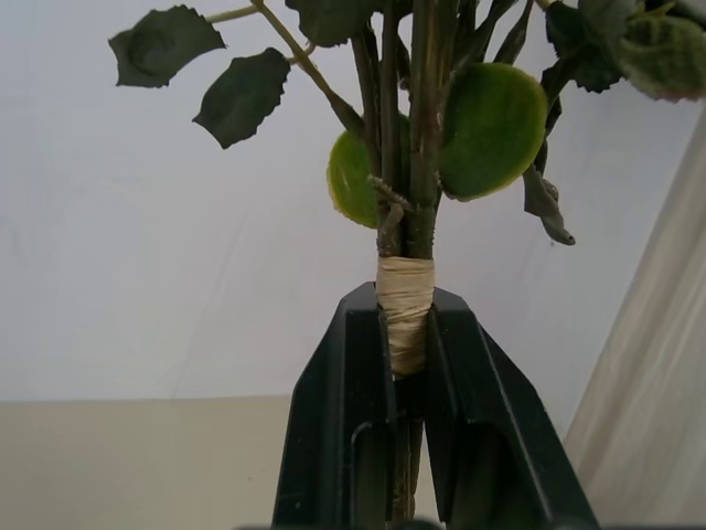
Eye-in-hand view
- From where this photo was taken, how far away is point [129, 175]?
- about 46.4 cm
- camera distance: point [503, 72] less than point [146, 192]? True or false?
- true
- Say whether point [694, 145] is located less than 60 cm from the camera that shot this. True or false?
- false
- Any idea how far point [694, 145] is from point [698, 332]?
- about 39.4 cm
- how far away is point [698, 332] from the camera in this shot
- about 91.4 cm
- How far off is point [150, 223] from whoever took this picture?
- about 49.6 cm
